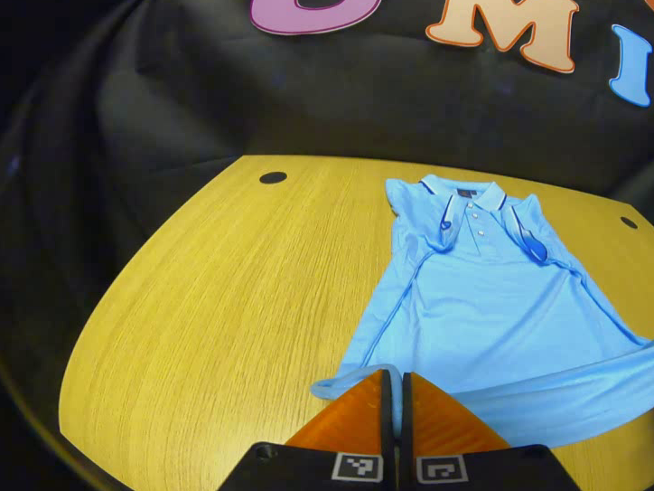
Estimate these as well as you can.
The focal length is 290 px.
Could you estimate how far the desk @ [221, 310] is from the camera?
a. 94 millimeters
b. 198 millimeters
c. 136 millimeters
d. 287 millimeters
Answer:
d.
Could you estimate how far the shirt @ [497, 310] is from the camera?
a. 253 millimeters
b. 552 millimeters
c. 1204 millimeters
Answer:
a.
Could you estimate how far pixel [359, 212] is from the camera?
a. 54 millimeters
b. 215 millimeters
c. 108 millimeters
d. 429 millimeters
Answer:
d.
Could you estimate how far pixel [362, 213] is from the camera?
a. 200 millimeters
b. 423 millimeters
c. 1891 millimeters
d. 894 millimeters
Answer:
b.
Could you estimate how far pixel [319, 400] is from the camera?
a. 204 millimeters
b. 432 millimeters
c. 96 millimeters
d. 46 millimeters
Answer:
a.
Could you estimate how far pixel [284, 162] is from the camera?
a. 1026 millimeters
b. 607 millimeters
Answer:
b.
